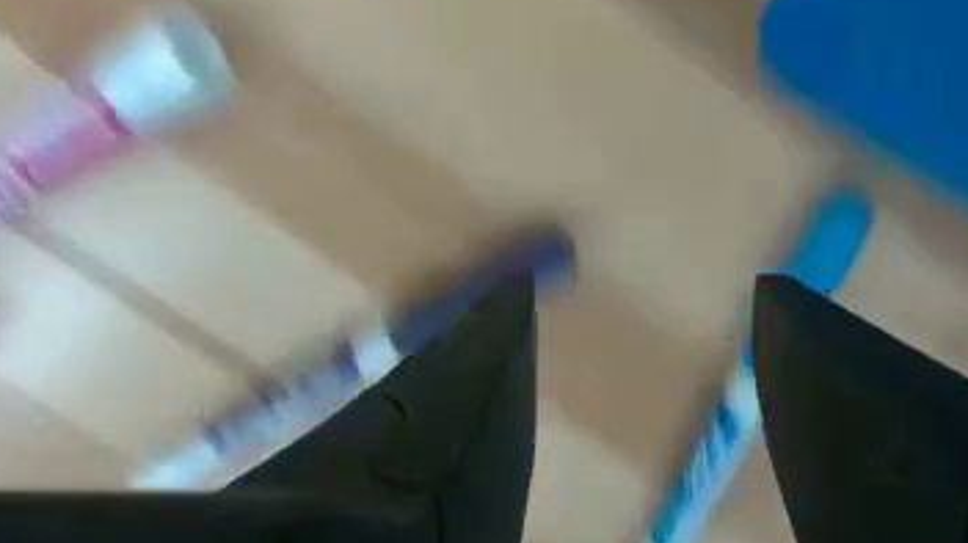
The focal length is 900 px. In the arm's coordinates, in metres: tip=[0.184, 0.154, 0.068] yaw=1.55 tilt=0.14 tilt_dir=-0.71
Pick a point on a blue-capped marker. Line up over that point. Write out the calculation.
Blue-capped marker: pixel (737, 406)
Spot straight below the gripper: (647, 61)
Error right in the picture ≈ 0.026 m
Error up in the picture ≈ -0.086 m
Picture right, in the arm's axes = (cos(yaw), sin(yaw)) = (cos(1.55), sin(1.55)) = (0.021, 1.000)
Picture up, in the arm's axes = (-sin(yaw), cos(yaw)) = (-1.000, 0.021)
Move = error right × picture right + error up × picture up = 0.026 × (0.021, 1.000) + (-0.086) × (-1.000, 0.021) = (0.087, 0.024) m
Goal = tip + move = (0.184, 0.154) + (0.087, 0.024) = (0.271, 0.178) m
Distance to move = √(0.087² + 0.024²) = 0.090 m
Lined up before moving (within 0.02 m)? 0.090 ≥ 0.02, so no
